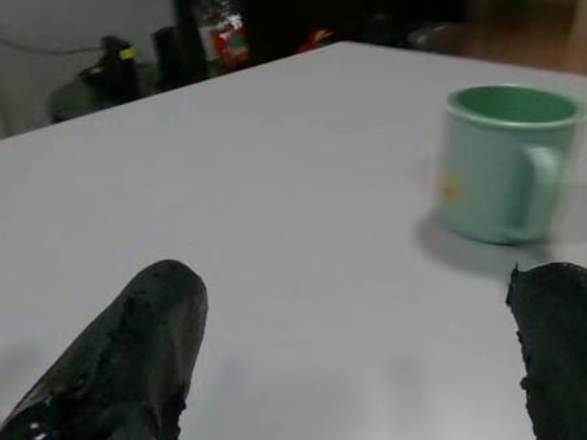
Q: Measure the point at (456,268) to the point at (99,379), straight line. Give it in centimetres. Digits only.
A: 28
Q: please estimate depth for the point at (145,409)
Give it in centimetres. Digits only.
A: 7
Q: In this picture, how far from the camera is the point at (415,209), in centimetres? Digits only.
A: 37
